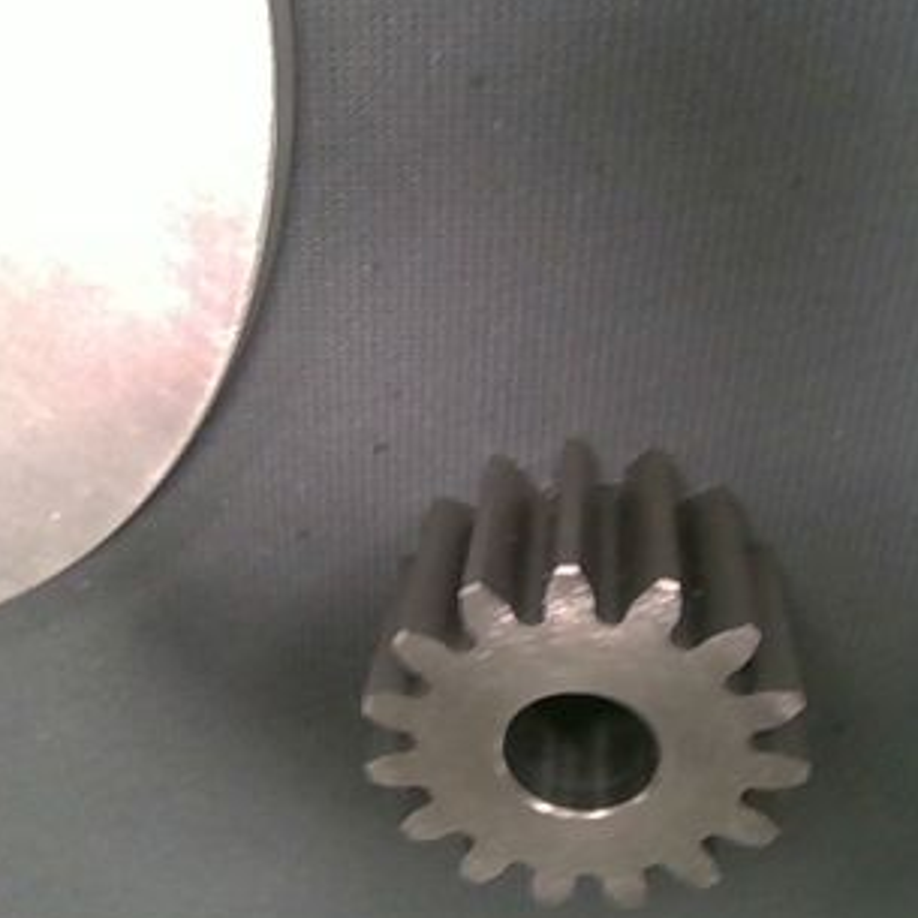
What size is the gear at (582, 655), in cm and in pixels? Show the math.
True size ≈ 4.5 cm
Endpoints: (572, 444), (593, 876)
Size in pixels = √((593 − 572)² + (876 − 444)²) = 433 px
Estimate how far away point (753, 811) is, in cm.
11.3
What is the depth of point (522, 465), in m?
0.124
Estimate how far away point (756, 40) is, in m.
0.101
